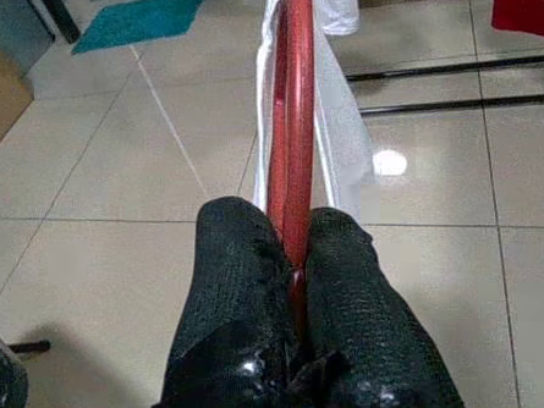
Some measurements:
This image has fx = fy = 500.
(1) Estimate the camera's range to pixel (423,103). (Unit: mm)
Solution: 1163
(2) Could you check which is nearer to the camera, pixel (292,199) or pixel (476,222)?
Solution: pixel (292,199)
(3) I need the depth offset of pixel (476,117) relative to pixel (344,323), please. (Unit: mm)
Solution: 1023
(4) What's the 3D distance pixel (423,103) to pixel (476,222) (mm)?
Solution: 359
